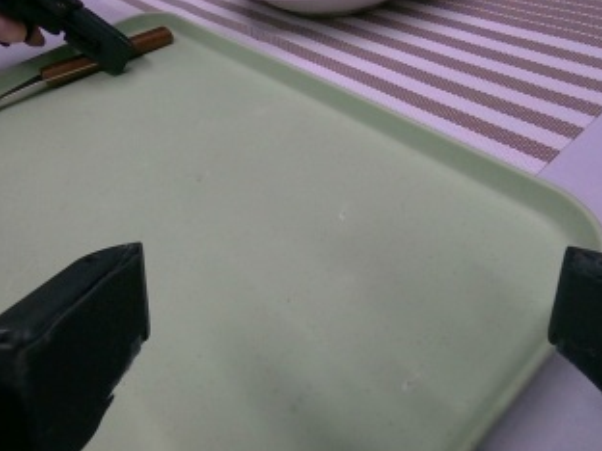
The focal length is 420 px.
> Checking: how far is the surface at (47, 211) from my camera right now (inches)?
8.6
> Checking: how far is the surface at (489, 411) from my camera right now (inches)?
4.7
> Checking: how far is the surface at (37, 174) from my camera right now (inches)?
9.5
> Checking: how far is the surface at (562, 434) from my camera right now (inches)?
4.7
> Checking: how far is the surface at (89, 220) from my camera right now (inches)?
8.2
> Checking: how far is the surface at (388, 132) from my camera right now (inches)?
8.4
